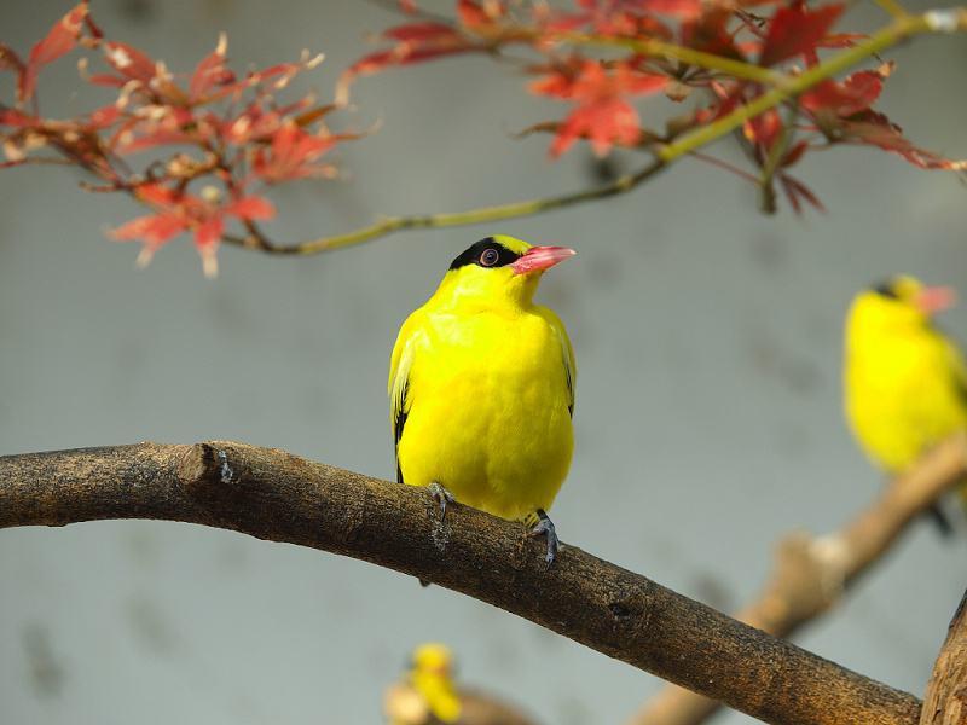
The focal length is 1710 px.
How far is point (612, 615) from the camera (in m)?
0.820
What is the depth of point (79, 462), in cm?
73.9
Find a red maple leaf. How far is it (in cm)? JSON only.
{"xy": [186, 220], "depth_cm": 65.3}
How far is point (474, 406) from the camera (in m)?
0.913
